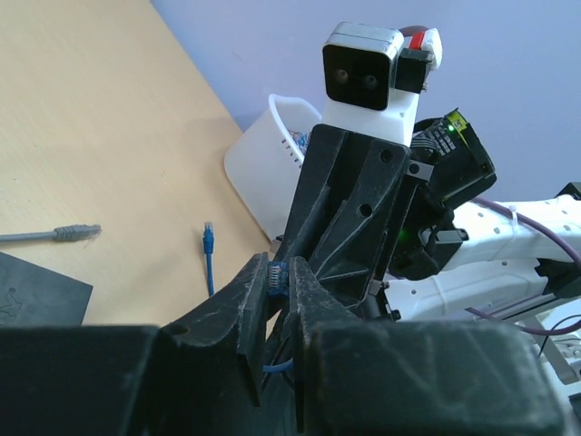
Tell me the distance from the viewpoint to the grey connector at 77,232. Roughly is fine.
34 centimetres.
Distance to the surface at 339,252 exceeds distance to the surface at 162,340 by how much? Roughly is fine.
15 centimetres.
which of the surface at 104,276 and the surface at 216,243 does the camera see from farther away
The surface at 216,243.
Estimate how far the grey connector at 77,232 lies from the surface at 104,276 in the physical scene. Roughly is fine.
5 centimetres.
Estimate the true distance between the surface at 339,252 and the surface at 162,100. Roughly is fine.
51 centimetres.
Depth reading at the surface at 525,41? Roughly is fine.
60 centimetres.
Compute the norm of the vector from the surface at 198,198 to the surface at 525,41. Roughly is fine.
61 centimetres.
